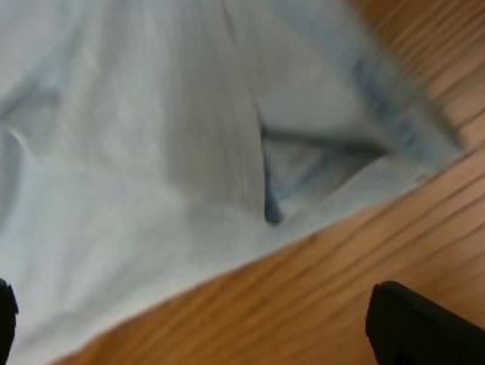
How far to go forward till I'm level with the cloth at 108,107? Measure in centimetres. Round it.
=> Looks like 10 cm.
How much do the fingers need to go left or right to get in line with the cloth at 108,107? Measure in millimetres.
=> Looks like 37 mm to the left.
